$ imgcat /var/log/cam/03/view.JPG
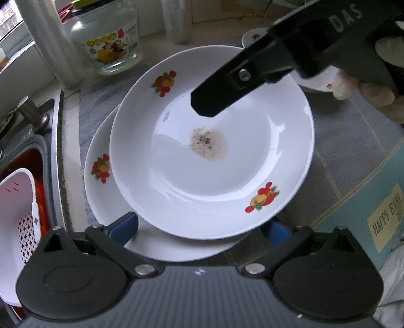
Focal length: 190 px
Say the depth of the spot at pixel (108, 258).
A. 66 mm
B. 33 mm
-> A
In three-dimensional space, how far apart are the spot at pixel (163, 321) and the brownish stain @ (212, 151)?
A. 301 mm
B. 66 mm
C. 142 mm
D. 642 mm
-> C
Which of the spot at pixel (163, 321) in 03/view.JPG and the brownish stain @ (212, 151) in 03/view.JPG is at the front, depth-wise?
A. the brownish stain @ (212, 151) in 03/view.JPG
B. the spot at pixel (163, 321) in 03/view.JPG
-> B
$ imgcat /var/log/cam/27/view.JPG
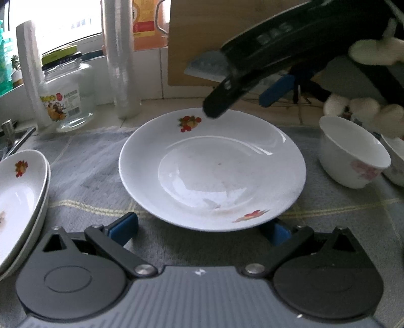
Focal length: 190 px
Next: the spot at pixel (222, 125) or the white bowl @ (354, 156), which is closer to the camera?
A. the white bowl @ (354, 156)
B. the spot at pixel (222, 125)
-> A
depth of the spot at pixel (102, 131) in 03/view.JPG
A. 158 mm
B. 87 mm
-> A
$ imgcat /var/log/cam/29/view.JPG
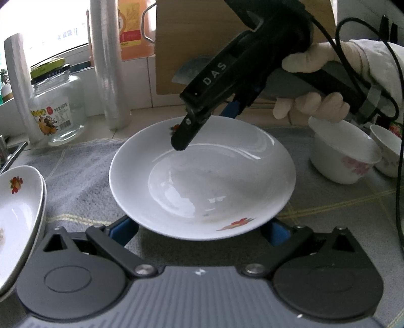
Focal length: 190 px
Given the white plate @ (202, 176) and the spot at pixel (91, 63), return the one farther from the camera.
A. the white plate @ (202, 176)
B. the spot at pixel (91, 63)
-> B
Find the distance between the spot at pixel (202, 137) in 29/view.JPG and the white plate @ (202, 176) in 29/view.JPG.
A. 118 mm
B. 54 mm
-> B
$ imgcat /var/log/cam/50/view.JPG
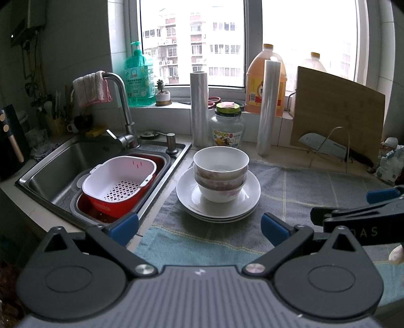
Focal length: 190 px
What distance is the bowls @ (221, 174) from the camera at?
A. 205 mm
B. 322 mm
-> B
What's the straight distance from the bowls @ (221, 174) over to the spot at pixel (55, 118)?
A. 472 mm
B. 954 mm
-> B
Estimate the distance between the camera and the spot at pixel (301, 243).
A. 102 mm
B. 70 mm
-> B
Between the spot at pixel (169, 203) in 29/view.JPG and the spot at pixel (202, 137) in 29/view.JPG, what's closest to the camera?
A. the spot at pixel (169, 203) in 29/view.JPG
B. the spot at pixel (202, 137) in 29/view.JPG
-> A
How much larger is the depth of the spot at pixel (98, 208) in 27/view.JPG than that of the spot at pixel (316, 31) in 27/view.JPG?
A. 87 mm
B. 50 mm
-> A
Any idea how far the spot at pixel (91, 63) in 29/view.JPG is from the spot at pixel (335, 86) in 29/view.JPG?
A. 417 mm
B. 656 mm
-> A
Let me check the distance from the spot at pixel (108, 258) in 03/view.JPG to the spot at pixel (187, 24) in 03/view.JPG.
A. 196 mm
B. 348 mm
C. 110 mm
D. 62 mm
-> B
